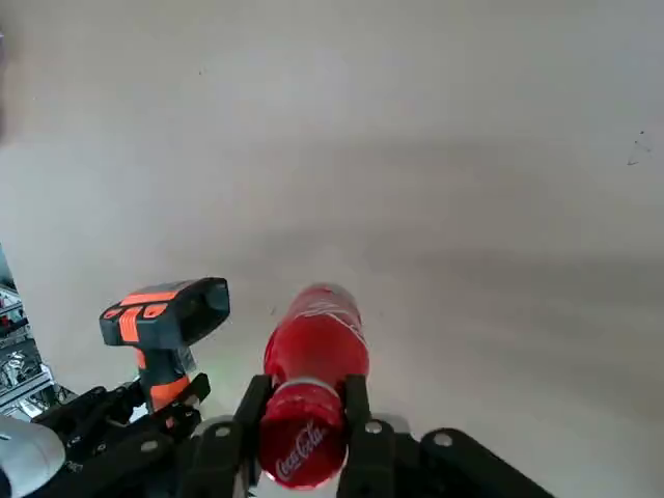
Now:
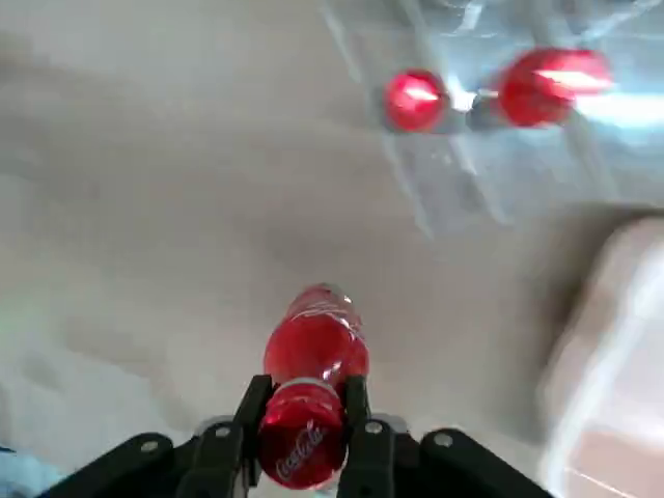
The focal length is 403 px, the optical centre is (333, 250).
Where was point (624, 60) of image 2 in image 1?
out of view
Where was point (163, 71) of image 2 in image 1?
[433, 101]
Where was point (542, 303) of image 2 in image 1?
out of view
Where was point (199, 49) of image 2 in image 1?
[484, 66]
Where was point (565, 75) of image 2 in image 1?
out of view
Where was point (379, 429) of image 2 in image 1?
on the gripper
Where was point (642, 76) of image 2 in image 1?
out of view
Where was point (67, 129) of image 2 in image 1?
[317, 184]
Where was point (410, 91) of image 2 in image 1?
out of view
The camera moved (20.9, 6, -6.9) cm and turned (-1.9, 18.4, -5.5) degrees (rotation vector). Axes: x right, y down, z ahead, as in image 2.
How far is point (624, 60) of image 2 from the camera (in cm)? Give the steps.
Same point in image 1: out of view, so can't triangulate
Estimated depth ≈ 40.3 cm
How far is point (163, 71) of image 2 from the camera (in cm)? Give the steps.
Same point in image 1: (433, 101)
Lens distortion: small
With the camera's turn undone = (433, 101) rotated by (1.9, -18.4, 5.5) degrees = (316, 95)
Disparity in x = 316 - 163 = 153 px
Pixels from centre = 316 - 333 = -17 px
Depth = (focal length × move right - pixels from centre × move ahead) / disparity = (403 × 20.9 - (-17) × (-6.9)) / 153 = (8422.7 - 117.3) / 153 = 8305.4 / 153 = 54.3 cm
